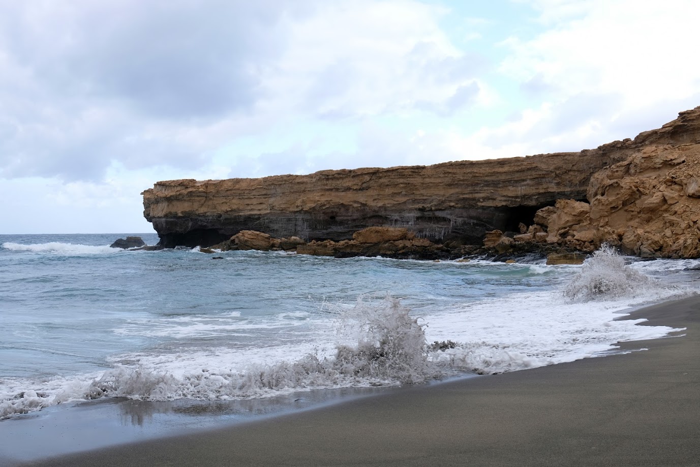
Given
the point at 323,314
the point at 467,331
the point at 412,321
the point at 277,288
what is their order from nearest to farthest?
the point at 412,321, the point at 467,331, the point at 323,314, the point at 277,288

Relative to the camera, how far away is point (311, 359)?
15.8 feet

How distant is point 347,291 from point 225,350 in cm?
801

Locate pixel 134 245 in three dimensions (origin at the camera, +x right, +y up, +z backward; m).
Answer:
(-19.97, -1.15, -50.03)

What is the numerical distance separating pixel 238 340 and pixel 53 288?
386 inches

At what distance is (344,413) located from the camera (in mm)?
3486

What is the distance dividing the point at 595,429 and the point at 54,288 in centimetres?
1481

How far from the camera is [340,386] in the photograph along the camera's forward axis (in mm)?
4344

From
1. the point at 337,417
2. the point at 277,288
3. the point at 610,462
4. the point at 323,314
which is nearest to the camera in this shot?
the point at 610,462

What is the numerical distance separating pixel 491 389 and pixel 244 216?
33863mm

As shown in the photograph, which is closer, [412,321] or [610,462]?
[610,462]

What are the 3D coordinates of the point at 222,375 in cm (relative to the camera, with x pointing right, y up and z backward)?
(-109, -122, -464)

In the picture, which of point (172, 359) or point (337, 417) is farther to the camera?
point (172, 359)

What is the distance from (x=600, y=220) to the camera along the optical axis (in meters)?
22.9

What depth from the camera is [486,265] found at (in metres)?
22.6

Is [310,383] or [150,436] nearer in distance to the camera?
[150,436]

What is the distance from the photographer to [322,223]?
114 ft

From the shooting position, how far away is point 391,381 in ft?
14.4

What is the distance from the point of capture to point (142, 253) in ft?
121

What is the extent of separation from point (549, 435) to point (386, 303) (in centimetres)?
267

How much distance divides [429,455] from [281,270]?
744 inches

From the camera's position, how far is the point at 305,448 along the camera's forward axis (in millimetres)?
2812

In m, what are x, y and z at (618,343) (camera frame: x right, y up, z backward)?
(2.67, -1.09, -5.37)
